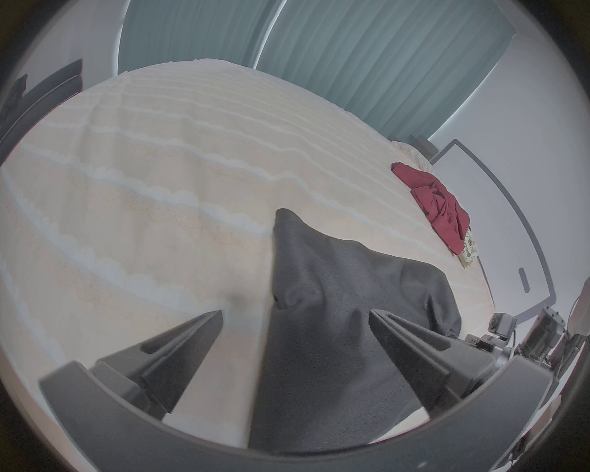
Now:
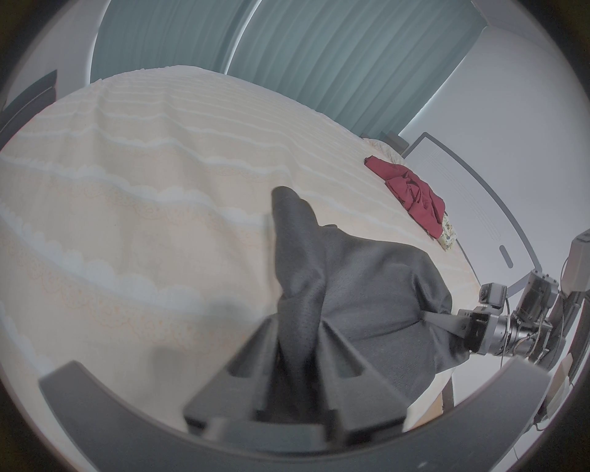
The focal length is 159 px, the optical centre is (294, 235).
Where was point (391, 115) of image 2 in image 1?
[421, 119]
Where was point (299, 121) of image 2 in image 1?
[327, 121]
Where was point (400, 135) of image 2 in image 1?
[430, 139]
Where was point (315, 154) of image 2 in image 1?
[340, 159]
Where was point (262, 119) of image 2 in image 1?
[289, 119]
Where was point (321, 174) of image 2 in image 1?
[345, 181]
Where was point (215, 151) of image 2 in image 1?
[239, 154]
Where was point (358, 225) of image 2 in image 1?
[377, 238]
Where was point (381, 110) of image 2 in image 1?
[411, 113]
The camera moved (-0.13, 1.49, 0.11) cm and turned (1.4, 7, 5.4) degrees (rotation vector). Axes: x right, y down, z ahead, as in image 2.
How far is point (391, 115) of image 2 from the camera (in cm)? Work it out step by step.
Same point in image 1: (421, 119)
Lens distortion: too large to triangulate
Depth by eye ≈ 126.6 cm
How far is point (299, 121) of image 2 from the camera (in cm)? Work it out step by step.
Same point in image 1: (327, 121)
Lens distortion: too large to triangulate
Depth by eye ≈ 48.2 cm
